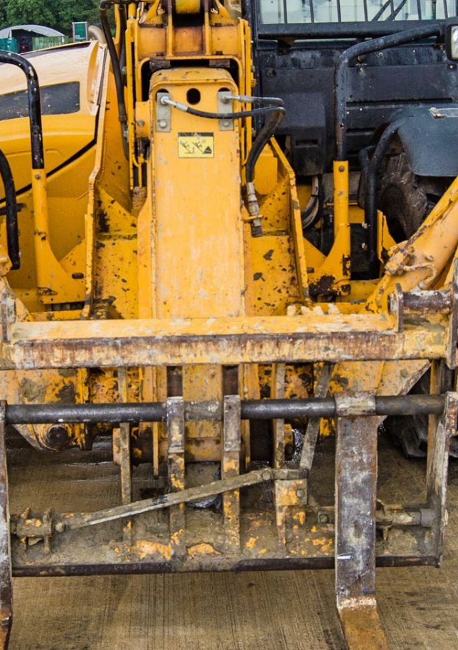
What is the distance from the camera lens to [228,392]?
390cm

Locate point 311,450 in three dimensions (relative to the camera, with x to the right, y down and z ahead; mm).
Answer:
(256, 388, 3848)

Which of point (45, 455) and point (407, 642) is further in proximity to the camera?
point (45, 455)

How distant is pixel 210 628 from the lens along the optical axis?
412 centimetres

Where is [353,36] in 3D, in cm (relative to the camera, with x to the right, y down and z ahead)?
(54, -125, 540)

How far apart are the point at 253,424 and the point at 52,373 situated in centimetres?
69

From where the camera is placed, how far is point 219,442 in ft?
12.8

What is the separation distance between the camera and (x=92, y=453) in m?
5.66

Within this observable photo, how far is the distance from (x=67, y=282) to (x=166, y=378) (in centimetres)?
141

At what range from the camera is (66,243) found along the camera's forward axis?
6170mm

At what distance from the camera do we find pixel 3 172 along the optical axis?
5.05 meters

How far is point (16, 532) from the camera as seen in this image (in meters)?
3.79

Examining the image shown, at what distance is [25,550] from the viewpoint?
12.5 ft

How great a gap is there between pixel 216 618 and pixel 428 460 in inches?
36.8

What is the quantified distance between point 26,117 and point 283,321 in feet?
12.5

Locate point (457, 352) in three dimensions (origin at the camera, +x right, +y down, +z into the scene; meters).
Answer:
(0.69, 0.08, 3.78)

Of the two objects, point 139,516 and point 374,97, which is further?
point 374,97

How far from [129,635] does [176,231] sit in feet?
4.39

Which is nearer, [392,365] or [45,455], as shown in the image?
[392,365]

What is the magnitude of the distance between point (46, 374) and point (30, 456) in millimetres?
1719

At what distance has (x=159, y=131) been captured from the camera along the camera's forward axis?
4027mm
